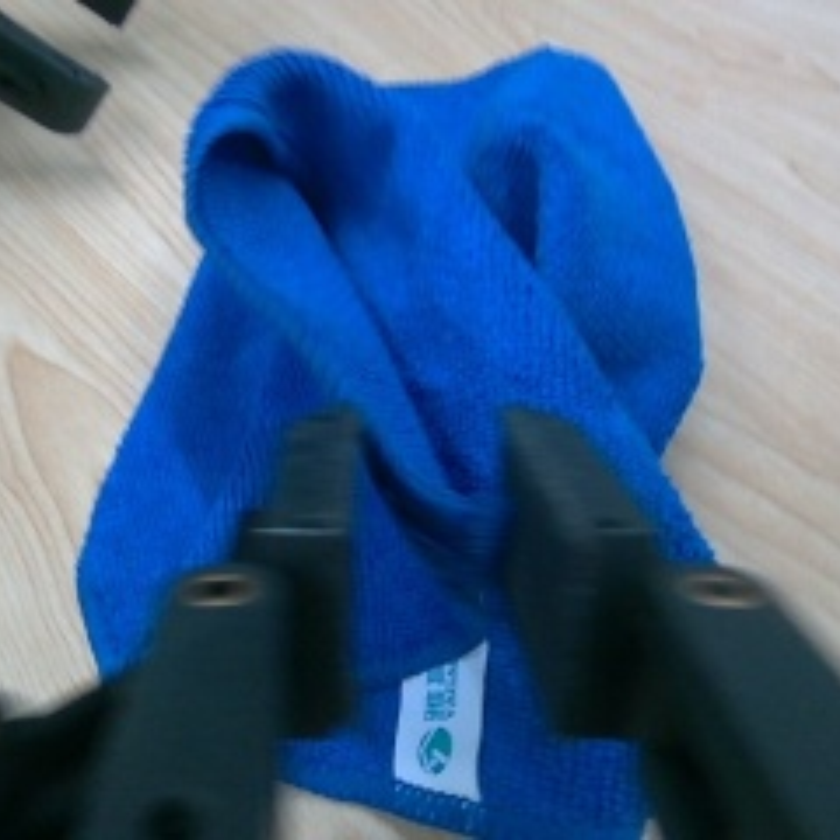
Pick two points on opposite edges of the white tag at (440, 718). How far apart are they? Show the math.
Real size ≈ 1.5 cm
Edge pixels: (399, 716), (479, 721)
Size in the image = √((479 - 399)² + (721 - 716)²) = 80 px
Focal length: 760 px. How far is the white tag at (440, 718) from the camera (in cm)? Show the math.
Depth = focal length × real size / size in the image = 760 × 1.5 / 80 = 14.2 cm
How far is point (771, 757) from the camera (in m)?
0.050
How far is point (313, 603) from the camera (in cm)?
7.4
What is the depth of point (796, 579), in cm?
16.0
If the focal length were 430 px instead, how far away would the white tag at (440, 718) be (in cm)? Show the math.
Depth = focal length × real size / size in the image = 430 × 1.5 / 80 = 8.1 cm
